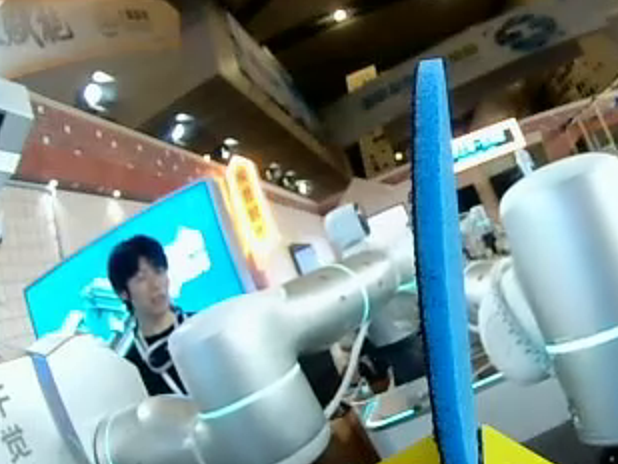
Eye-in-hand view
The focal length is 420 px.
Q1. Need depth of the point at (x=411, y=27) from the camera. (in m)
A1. 6.3

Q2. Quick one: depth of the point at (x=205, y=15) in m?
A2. 4.7

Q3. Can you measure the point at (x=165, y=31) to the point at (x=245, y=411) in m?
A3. 5.2

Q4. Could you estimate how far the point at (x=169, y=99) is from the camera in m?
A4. 4.4

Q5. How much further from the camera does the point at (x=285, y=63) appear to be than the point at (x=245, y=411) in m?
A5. 6.1

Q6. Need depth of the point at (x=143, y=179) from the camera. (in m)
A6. 4.0

